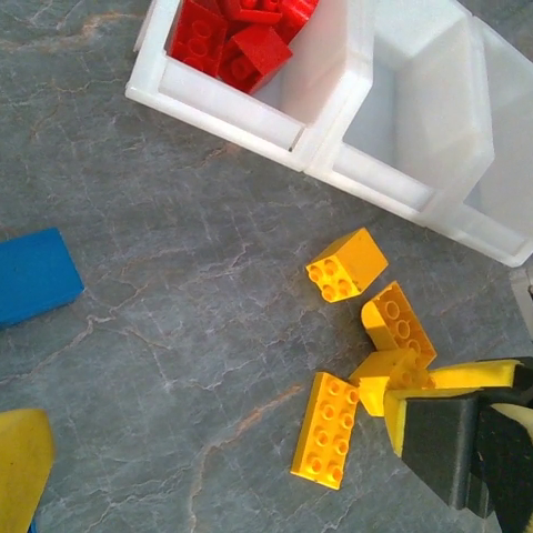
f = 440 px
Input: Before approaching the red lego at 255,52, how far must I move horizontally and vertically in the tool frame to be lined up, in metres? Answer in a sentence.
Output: Move the gripper 0.005 metres to the left and 0.075 metres up.
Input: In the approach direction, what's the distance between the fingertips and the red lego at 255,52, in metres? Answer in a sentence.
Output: Along where the gripper points, the separation between its tips and the red lego at 255,52 is 0.251 metres.
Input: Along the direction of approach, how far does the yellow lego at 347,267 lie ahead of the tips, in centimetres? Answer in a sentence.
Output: Looking down the gripper's axis, the fingertips are behind the yellow lego at 347,267 by 18.7 centimetres.
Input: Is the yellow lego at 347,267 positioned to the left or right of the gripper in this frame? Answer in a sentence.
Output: For alignment with the yellow lego at 347,267, the direction of travel is right.
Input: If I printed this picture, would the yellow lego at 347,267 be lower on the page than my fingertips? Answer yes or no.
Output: No.
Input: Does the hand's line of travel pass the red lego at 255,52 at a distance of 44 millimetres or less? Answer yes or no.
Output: no
